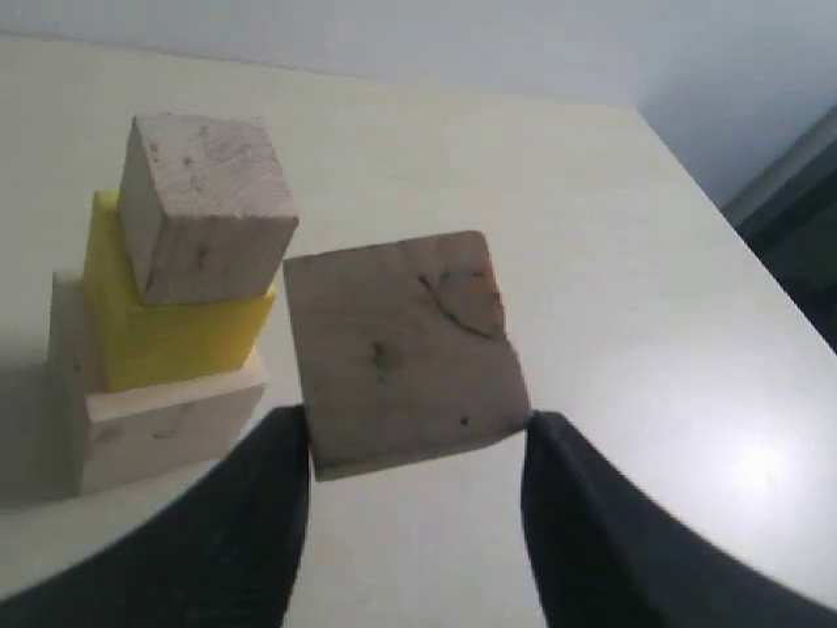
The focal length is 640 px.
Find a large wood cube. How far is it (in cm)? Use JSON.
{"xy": [158, 412], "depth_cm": 29.2}
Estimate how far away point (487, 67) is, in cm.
73.2
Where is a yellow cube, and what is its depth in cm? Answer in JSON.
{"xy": [171, 327], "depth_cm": 26.3}
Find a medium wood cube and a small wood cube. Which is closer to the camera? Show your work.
Medium wood cube: at (203, 202), depth ≈ 22.3 cm
Small wood cube: at (398, 346), depth ≈ 11.3 cm
Depths: 11.3 < 22.3
Answer: small wood cube
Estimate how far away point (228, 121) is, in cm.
25.5
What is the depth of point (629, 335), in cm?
59.9
